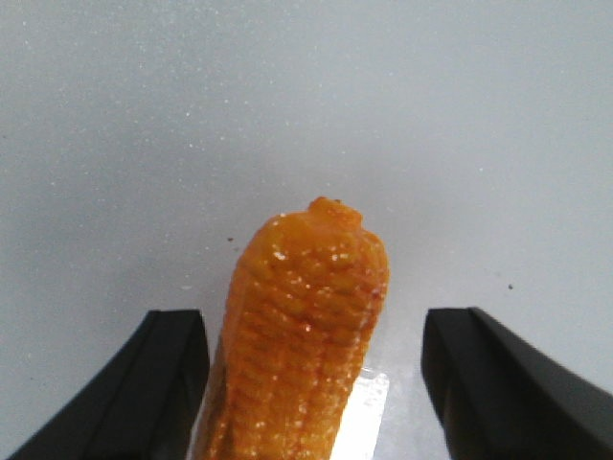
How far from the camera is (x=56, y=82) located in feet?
0.529

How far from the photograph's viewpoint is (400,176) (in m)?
0.172

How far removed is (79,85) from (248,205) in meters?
0.070

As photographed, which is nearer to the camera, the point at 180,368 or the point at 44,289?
the point at 180,368

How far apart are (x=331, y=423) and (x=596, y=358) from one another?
0.112 meters

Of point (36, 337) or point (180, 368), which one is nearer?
point (180, 368)

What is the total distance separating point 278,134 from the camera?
168 millimetres

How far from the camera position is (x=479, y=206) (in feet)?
0.573

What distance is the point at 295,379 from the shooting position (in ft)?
0.416

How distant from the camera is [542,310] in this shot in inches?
6.97

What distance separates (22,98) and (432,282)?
156mm

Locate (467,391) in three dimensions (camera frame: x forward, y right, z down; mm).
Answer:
(86, 30, 31)

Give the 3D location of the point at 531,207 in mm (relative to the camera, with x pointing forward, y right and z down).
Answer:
(176, 84, -4)

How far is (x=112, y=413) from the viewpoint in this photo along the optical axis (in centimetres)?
7.9

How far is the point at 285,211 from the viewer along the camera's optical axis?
0.552ft

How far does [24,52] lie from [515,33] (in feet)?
0.569

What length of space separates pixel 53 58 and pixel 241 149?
7.0 centimetres

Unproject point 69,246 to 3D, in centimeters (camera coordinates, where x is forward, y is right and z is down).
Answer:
(16.2, -8.0, 0.9)

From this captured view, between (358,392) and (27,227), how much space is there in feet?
0.422

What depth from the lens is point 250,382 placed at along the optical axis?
0.127m
